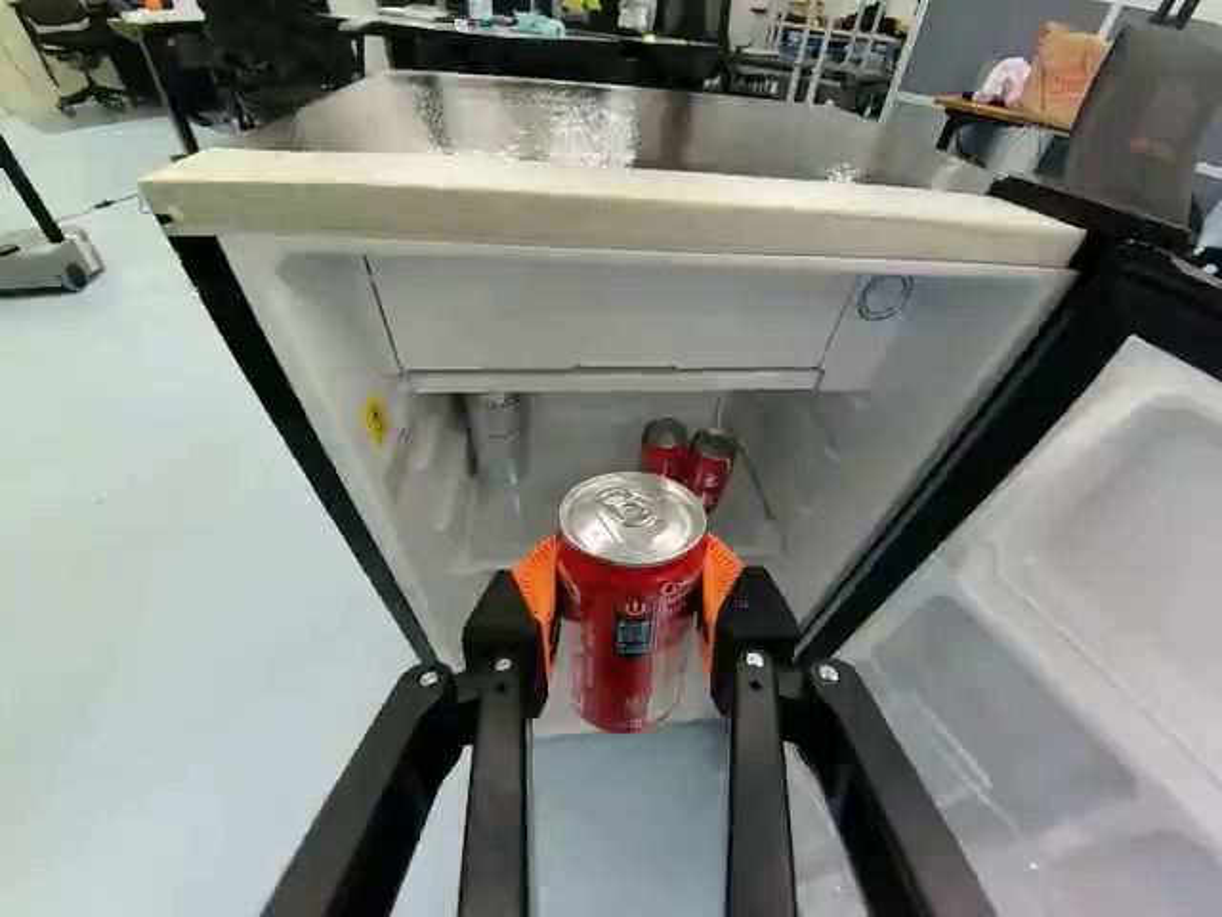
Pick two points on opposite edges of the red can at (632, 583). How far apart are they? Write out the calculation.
True size ≈ 10.9 cm
Endpoints: (632, 472), (632, 730)
Apparent size = 730 - 472 = 258 px
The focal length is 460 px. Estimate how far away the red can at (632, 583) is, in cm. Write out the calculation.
Distance from the camera = focal length · true size / apparent size = 460 · 10.9 / 258 = 19.4 cm
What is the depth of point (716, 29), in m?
2.104
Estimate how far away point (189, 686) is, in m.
0.730
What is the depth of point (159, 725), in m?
0.686
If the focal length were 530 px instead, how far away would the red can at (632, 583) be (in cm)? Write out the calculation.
Distance from the camera = focal length · true size / apparent size = 530 · 10.9 / 258 = 22.4 cm
